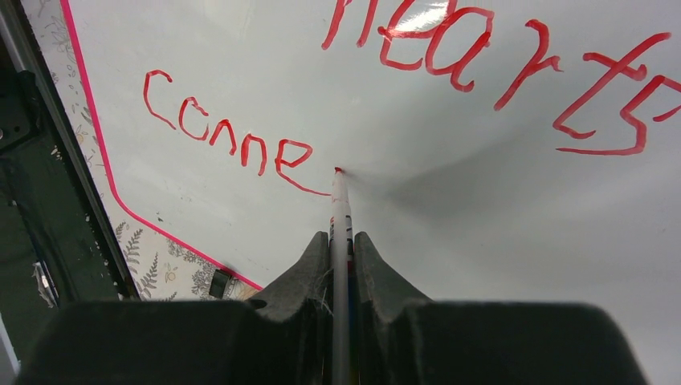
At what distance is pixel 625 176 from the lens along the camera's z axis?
139 millimetres

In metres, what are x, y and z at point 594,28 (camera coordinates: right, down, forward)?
(0.086, -0.058, 0.118)

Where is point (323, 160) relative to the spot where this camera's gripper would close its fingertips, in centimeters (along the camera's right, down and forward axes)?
(-1.1, -3.9, 4.7)

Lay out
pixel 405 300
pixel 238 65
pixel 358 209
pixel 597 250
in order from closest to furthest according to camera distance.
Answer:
pixel 405 300
pixel 597 250
pixel 238 65
pixel 358 209

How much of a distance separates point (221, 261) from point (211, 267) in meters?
0.04

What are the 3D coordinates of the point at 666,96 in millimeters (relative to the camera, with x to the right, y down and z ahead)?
(113, -35, 121)

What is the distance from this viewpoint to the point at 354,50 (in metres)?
0.16

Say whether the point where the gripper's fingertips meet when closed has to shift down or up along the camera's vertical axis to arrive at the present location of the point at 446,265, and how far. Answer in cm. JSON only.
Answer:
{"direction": "down", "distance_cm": 2.2}

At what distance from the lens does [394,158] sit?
6.97 inches

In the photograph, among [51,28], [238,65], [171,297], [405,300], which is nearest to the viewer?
[405,300]

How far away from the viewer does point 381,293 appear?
3.16 inches

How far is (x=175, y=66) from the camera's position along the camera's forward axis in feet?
0.67

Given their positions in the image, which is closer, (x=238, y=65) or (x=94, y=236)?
(x=238, y=65)

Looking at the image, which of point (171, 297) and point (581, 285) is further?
point (171, 297)

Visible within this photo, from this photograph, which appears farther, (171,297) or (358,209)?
(171,297)

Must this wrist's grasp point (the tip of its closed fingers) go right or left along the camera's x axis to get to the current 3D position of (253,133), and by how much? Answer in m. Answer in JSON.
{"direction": "left", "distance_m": 0.054}

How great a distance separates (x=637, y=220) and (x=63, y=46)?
50.5 cm

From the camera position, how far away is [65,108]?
0.36 metres

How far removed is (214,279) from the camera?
0.30 metres

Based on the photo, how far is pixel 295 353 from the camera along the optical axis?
4.7 cm

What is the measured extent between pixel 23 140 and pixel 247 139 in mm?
312

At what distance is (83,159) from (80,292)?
136mm

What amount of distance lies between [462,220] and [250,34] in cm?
14.3

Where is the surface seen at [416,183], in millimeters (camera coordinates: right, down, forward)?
(37, -7, 179)

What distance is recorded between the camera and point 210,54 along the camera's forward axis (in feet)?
0.62

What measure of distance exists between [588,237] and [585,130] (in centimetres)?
5.4

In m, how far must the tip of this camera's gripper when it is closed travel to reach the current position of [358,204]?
0.06
